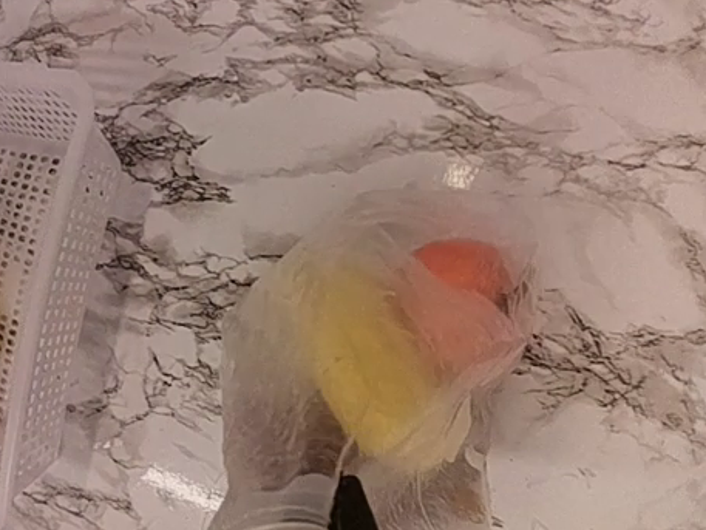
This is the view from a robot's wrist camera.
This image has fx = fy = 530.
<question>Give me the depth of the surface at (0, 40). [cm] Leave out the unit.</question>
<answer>47.0</answer>
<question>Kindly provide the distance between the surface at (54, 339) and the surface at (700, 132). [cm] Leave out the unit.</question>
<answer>50.6</answer>
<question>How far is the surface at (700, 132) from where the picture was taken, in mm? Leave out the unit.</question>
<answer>338</answer>
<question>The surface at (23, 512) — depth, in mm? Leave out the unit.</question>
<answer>396</answer>
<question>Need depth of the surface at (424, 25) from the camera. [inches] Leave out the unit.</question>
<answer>15.1</answer>
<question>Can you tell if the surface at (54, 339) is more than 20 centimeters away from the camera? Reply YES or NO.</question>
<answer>YES</answer>
